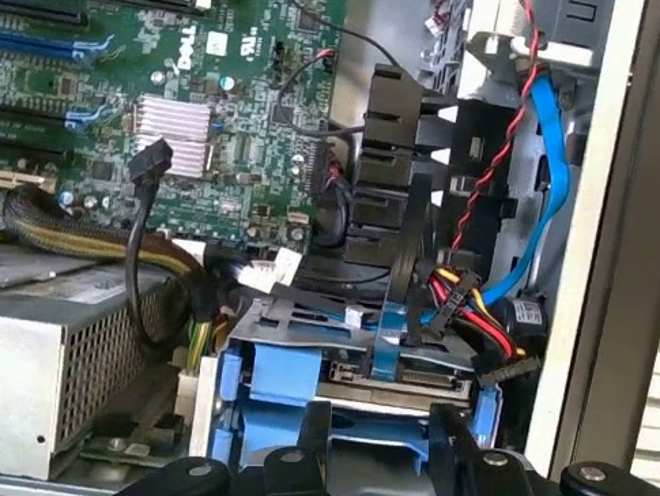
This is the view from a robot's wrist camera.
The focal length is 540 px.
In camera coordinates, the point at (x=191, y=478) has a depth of 9.8 cm.
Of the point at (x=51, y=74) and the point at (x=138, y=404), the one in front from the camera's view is the point at (x=138, y=404).
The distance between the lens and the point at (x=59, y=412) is 20.8 cm.
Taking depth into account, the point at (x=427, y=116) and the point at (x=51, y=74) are 23.8 cm apart.
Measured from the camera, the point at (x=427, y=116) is 27.0 cm away.
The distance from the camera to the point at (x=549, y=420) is 20.4 cm.
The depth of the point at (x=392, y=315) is 18.2 cm.
